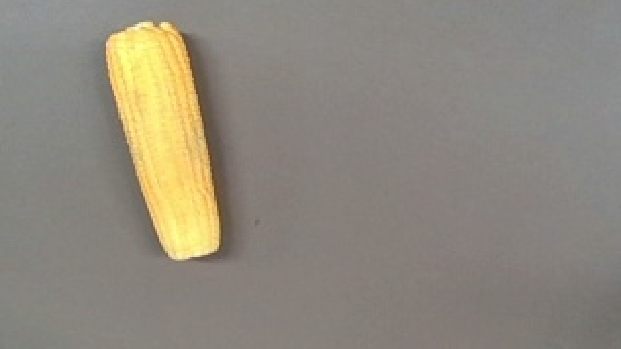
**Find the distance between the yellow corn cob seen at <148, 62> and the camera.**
491 mm.

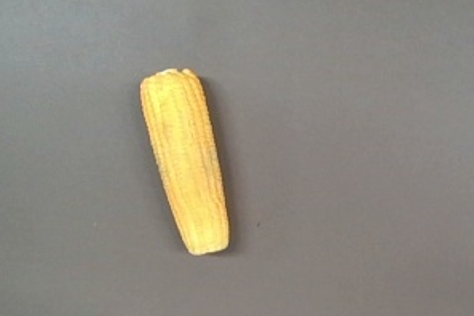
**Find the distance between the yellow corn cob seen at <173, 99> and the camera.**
491 mm.

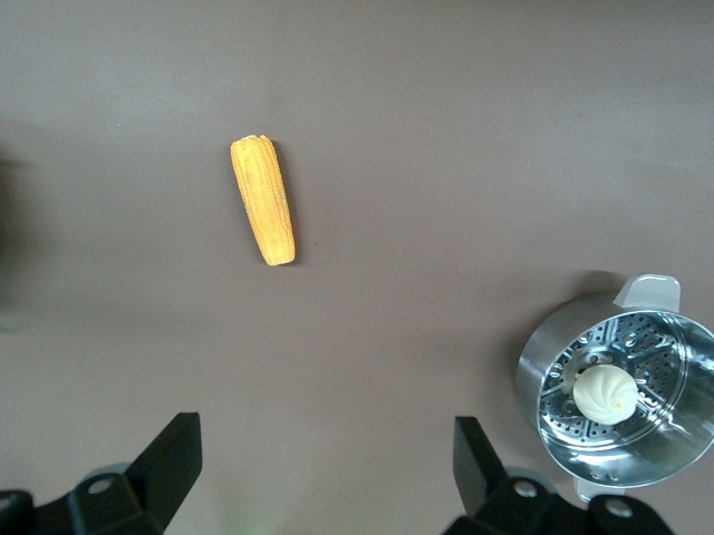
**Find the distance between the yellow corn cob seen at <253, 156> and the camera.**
488 mm.

